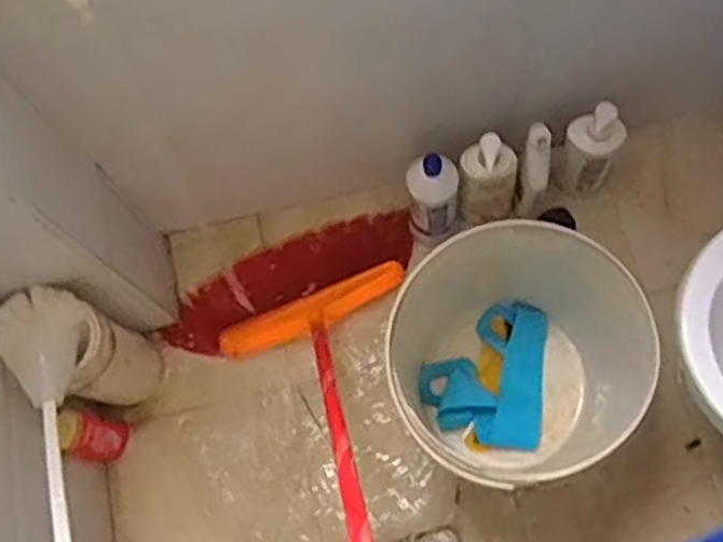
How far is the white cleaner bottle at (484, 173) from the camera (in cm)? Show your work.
Edge pixels: (487, 132), (490, 221)
Actual size ≈ 13.9 cm
Size in the image = √((490 − 487)² + (221 − 132)²) = 89 px
Focal length ≈ 770 px
Distance = focal length × actual size ÷ size in the image = 770 × 13.9 ÷ 89 = 120.3 cm
